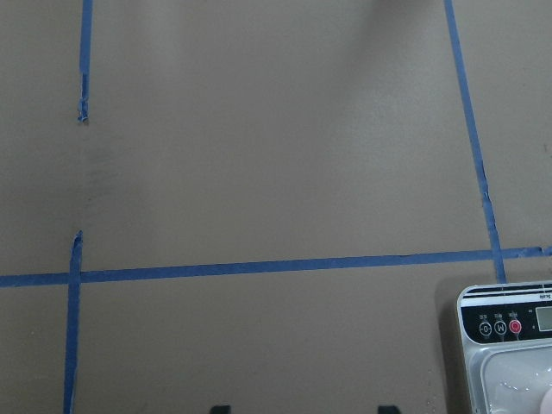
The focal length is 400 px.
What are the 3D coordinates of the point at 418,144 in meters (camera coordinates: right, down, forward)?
(0.148, -0.067, 0.416)

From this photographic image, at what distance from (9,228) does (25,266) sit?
0.038 m

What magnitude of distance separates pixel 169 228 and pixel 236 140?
10.7 centimetres

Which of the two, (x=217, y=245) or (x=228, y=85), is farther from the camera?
(x=228, y=85)

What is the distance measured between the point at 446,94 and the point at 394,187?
0.125 meters

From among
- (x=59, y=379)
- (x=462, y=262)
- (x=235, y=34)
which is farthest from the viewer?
(x=235, y=34)

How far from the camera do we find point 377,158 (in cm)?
40.8

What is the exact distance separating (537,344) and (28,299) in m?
0.447

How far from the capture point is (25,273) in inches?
13.71

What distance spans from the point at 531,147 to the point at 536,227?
88 mm

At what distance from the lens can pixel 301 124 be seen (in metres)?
0.407

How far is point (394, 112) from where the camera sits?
422 millimetres

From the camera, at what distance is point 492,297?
0.367 meters

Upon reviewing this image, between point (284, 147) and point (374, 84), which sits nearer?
point (284, 147)

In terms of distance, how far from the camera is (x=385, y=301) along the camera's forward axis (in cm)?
37.6

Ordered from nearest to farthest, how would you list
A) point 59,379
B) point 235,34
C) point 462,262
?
point 59,379 → point 462,262 → point 235,34

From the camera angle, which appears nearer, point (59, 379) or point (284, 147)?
point (59, 379)

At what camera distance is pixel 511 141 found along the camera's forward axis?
42.9cm

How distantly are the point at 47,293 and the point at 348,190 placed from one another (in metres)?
0.289

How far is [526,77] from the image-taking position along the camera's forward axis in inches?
17.69

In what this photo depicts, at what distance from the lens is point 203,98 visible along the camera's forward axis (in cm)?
40.2

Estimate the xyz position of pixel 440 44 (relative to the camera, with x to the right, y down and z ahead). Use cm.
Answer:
(18.3, -18.4, 44.7)

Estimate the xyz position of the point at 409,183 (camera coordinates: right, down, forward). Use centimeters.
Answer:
(13.4, -2.6, 40.6)
